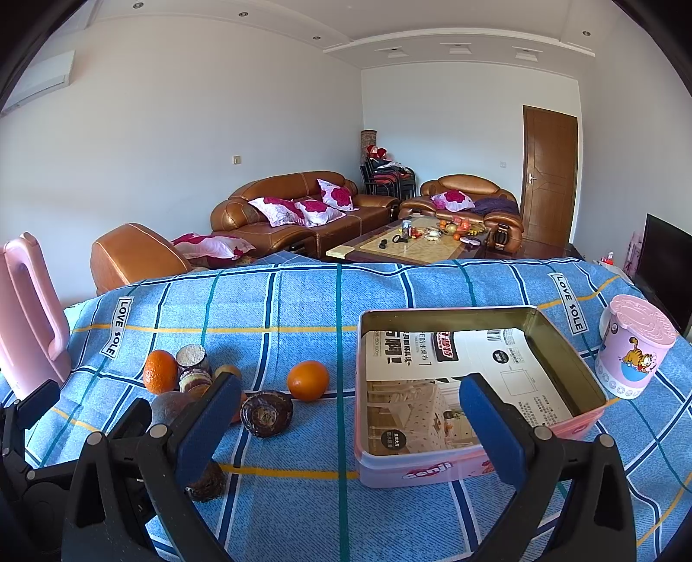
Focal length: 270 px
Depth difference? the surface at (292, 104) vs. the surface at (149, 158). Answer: 3.5ft.
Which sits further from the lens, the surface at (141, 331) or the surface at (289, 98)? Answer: The surface at (289, 98).
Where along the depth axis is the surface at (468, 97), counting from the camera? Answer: 9.4ft.
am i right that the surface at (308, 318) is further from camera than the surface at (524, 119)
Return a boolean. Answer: False
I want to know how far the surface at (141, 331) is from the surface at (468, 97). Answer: 14.8ft.
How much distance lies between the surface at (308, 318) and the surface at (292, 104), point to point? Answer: 11.0ft.
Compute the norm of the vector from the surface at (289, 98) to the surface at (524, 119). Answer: 10.8ft.
